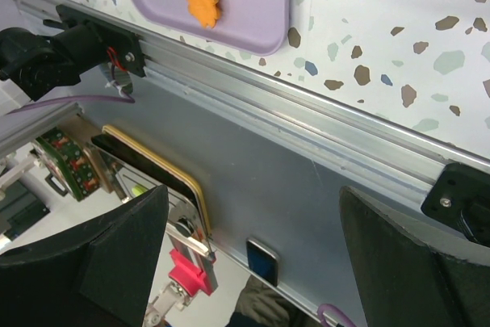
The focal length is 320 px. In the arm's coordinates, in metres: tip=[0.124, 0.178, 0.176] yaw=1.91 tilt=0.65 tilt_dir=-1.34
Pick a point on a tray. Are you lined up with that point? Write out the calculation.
Tray: pixel (252, 25)
Spot straight below the gripper: (386, 49)
Offset right in the image ≈ -0.127 m
Offset up in the image ≈ -0.015 m, ignoring height (the point only appears above the landing spot because of the viewpoint)
Image right, in the arm's axes = (cos(yaw), sin(yaw)) = (cos(1.91), sin(1.91)) = (-0.333, 0.943)
Image up, in the arm's axes = (-sin(yaw), cos(yaw)) = (-0.943, -0.333)
Move = offset right × image right + offset up × image up = -0.127 × (-0.333, 0.943) + (-0.015) × (-0.943, -0.333) = (0.056, -0.115) m
Target = tip + move = (0.124, 0.178) + (0.056, -0.115) = (0.180, 0.063) m
Distance to move = √(0.056² + (-0.115)²) = 0.128 m
Lined up (within 0.02 m)? 0.128 ≥ 0.02, so no
